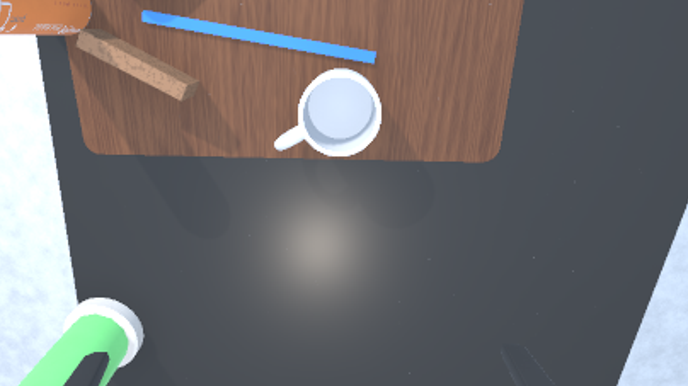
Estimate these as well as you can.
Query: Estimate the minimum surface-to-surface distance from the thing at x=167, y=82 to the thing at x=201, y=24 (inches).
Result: 1 inch.
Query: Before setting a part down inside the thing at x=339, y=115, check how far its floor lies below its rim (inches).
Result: 2 inches.
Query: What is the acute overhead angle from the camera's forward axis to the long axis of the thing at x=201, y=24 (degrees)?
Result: 79°.
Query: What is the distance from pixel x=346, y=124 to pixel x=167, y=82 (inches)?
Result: 7 inches.
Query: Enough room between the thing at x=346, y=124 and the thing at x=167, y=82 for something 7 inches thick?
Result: Nope.
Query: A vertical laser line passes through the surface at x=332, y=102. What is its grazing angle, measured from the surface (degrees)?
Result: 90°.
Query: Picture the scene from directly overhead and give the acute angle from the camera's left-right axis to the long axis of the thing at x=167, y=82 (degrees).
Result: 29°.
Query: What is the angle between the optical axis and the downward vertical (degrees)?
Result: 18°.
